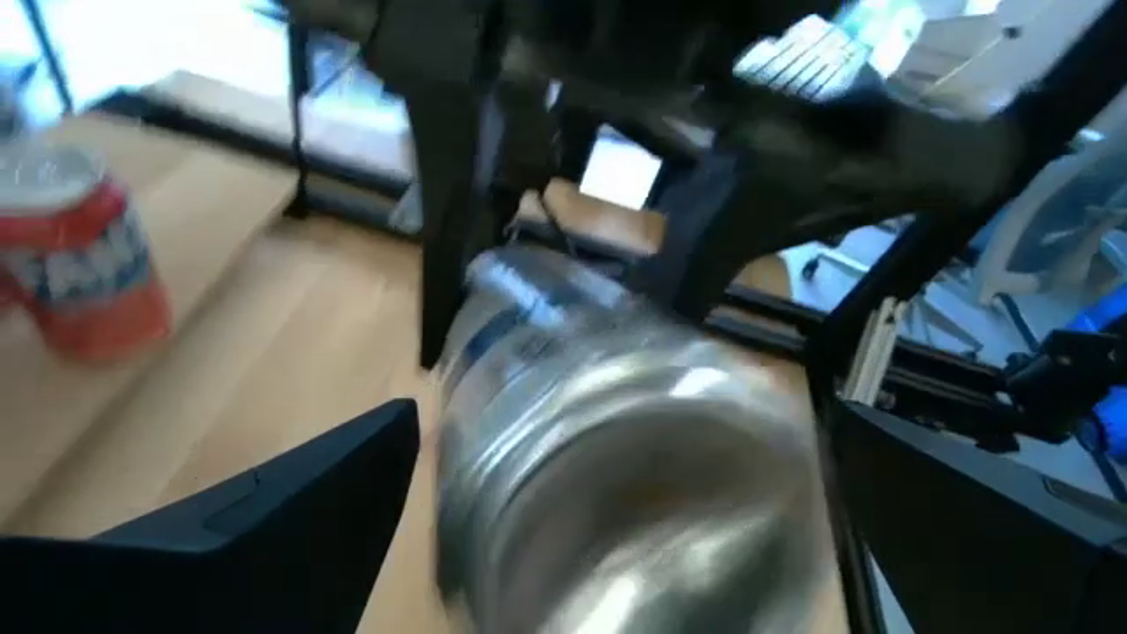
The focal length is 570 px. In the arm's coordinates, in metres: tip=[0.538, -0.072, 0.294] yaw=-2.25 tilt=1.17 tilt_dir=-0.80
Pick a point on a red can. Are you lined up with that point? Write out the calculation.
Red can: at (76, 261)
Going straight down, the gripper lands at: (621, 422)
Gap right in the picture ≈ -0.225 m
Gap up in the picture ≈ 0.159 m
Picture right, in the arm's axes = (cos(yaw), sin(yaw)) = (cos(-2.25), sin(-2.25)) = (-0.628, -0.778)
Picture up, in the arm's axes = (-sin(yaw), cos(yaw)) = (0.778, -0.628)
Move = gap right × picture right + gap up × picture up = -0.225 × (-0.628, -0.778) + 0.159 × (0.778, -0.628) = (0.265, 0.075) m
New position = tip + move = (0.538, -0.072) + (0.265, 0.075) = (0.803, 0.003) m
Length of the move = √(0.265² + 0.075²) = 0.275 m
Lined up (within 0.02 m)? 0.275 ≥ 0.02, so no
